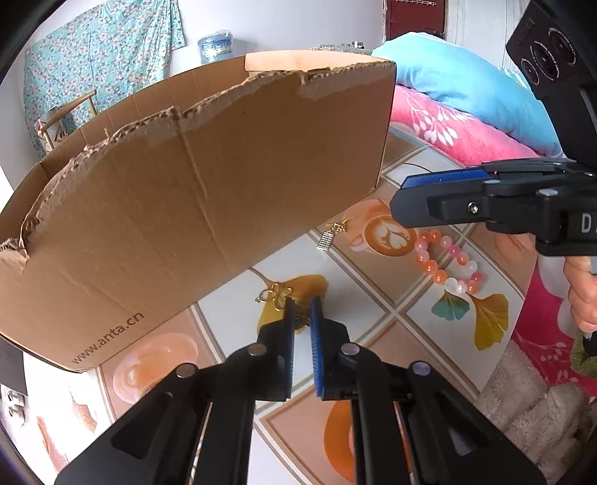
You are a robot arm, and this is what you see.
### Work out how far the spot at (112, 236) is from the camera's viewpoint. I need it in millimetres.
Approximately 70 mm.

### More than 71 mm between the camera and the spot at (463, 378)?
yes

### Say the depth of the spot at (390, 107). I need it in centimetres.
12.6 cm.

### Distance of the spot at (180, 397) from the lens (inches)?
Roughly 2.1 in.

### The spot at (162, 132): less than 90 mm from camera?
yes

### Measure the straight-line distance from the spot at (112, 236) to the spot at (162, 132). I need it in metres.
Approximately 0.046 m.

